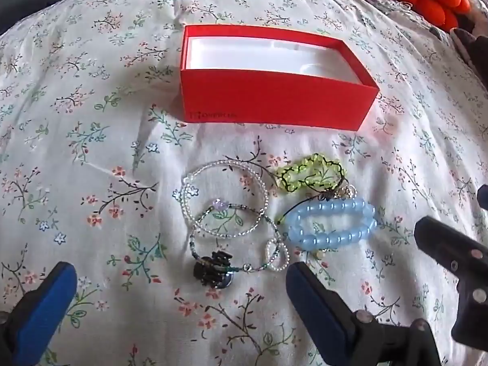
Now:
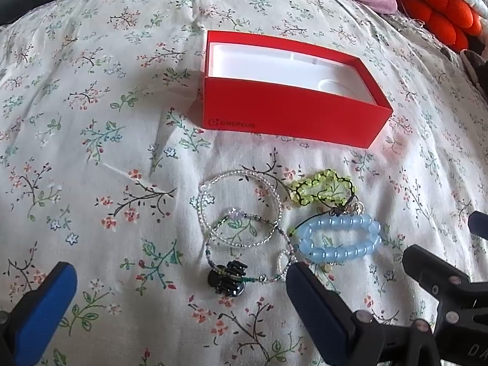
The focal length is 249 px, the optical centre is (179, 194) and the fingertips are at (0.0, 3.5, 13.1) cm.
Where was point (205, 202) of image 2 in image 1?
[189, 195]
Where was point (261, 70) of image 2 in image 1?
[241, 59]
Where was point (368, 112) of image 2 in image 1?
[354, 93]
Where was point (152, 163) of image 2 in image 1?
[134, 159]
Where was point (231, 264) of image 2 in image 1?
[215, 255]
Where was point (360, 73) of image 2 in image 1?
[344, 56]
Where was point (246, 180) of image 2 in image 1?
[230, 170]
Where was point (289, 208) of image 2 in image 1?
[276, 195]
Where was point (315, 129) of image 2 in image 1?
[300, 114]
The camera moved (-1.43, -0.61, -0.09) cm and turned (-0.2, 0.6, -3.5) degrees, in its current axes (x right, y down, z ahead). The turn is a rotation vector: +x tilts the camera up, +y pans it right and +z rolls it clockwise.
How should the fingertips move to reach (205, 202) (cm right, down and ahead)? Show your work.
Match in image 1: (189, 195)
Lens distortion: small
Corrected for the turn = (189, 195) rotated by (0.2, -0.6, 3.5) degrees = (186, 195)
Shift in x = 186 - 205 = -19 px
Pixels from centre = 186 - 179 = 7 px
Depth = (focal length * move right - pixels from centre * move ahead) / shift = (249 * (-1.43) - 7 * (-0.09)) / (-19) = (-356.07 - (-0.63)) / (-19) = -355.44 / (-19) = 18.7 cm
Right of the camera = (x - centre x) * depth / focal length = (205 - 179) * 18.7 / 249 = 2.0 cm
Down from the camera = (y - centre y) * depth / focal length = (202 - 194) * 18.7 / 249 = 0.6 cm
From the fingertips = (right, down, depth) - fingertips = (2.0, 0.6, 18.7) - (0.0, 3.5, 13.1) = (2.0, -2.9, 5.6) cm
If I closed now, would that point be between the fingertips? no
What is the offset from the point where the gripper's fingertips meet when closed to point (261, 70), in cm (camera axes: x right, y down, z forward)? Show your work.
Match in image 1: (241, 59)
Lens distortion: too large to triangulate
Depth by eye ≈ 20.5 cm
Right of the camera ≈ 7.7 cm
Down from the camera ≈ -11.7 cm
From the fingertips = (right, down, depth) - fingertips = (7.7, -11.7, 20.5) - (0.0, 3.5, 13.1) = (7.7, -15.2, 7.4) cm
If I closed now, would that point be between the fingertips? no
